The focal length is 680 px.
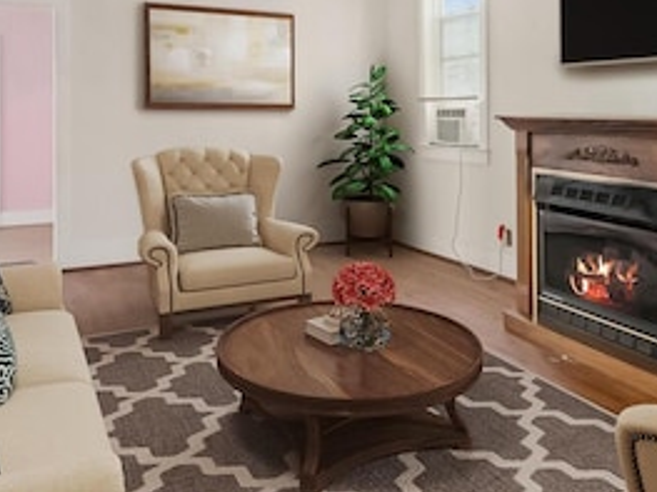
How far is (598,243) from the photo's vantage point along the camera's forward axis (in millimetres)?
3535

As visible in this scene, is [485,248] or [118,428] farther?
[485,248]

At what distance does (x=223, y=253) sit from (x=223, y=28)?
2382 mm

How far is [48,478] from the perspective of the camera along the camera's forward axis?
1238 mm

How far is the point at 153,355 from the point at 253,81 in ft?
9.59

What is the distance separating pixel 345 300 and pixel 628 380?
147 centimetres

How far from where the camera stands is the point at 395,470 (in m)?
2.50

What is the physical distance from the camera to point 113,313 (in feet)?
14.0

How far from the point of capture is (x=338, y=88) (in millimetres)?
6166

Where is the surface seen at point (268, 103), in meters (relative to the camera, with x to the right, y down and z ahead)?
(-0.52, -1.25, 5.80)

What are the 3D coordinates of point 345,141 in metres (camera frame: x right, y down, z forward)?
(0.16, -0.99, 6.23)

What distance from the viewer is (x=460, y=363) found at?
259 cm

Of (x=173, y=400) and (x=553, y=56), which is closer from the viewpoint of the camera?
(x=173, y=400)

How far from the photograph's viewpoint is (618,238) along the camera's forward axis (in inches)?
134

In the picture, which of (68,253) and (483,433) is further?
(68,253)

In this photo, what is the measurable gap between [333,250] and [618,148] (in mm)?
3102

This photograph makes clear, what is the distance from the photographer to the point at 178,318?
405 centimetres

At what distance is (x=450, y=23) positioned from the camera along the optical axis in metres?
5.49

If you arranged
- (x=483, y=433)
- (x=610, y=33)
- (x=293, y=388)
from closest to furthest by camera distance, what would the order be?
(x=293, y=388)
(x=483, y=433)
(x=610, y=33)

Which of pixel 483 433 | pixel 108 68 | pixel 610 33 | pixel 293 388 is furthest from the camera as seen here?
pixel 108 68

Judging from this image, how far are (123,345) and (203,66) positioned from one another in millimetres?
2704

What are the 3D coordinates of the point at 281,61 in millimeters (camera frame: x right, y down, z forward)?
(-417, -1631, 5794)

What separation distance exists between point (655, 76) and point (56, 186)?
4.24 m
